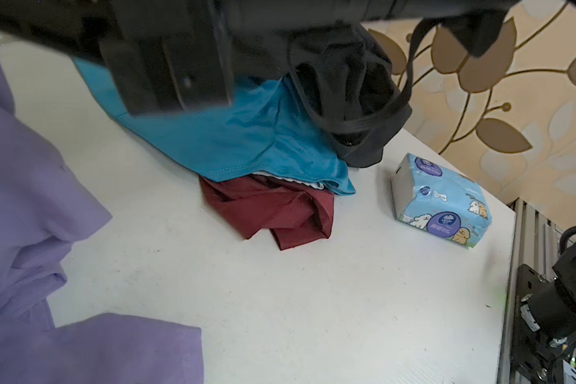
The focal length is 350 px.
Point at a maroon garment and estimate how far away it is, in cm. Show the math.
Location: (255, 201)
Edge pixels: (204, 197), (331, 225)
Apparent size = √((331 - 204)² + (225 - 197)²) = 130 px
True size ≈ 15.5 cm
Depth = focal length · true size / apparent size = 350 · 15.5 / 130 = 41.7 cm
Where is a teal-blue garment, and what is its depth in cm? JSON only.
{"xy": [255, 136], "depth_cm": 44.1}
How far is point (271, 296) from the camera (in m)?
0.361
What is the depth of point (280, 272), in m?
0.385
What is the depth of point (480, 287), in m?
0.509
